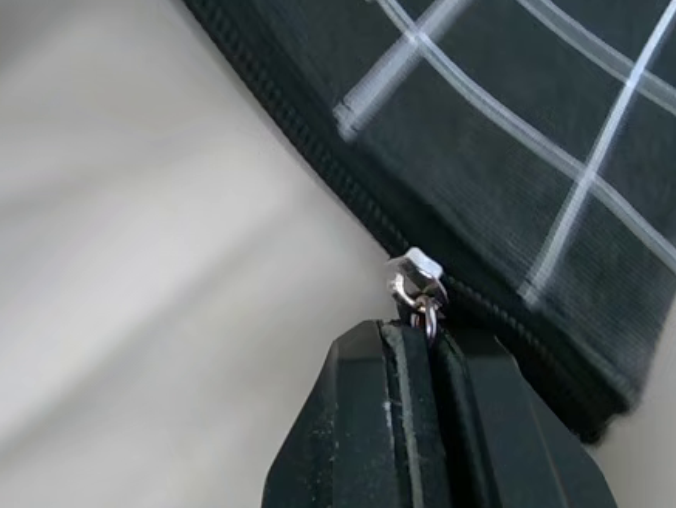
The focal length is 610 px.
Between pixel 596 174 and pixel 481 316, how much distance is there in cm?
3.8

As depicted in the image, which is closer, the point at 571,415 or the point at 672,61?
the point at 571,415

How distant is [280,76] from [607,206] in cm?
6.1

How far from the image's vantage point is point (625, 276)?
9.9 centimetres

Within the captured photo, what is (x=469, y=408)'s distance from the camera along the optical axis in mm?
66

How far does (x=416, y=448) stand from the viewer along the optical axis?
63 millimetres

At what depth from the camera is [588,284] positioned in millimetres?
95

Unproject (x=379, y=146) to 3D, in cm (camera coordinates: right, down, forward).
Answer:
(0.7, -1.8, 10.3)

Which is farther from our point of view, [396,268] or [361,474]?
[396,268]

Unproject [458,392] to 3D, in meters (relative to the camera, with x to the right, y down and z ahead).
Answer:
(0.014, 0.016, 0.068)

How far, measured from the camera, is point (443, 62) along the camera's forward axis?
0.374ft

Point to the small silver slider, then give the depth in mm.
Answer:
(413,279), 90 mm

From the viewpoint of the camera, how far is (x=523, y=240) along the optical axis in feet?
0.316

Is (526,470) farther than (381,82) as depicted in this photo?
No

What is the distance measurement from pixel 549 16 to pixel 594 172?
0.040 metres

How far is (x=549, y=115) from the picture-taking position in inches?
4.45

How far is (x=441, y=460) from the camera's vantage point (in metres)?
0.063

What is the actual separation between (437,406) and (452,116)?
57 millimetres
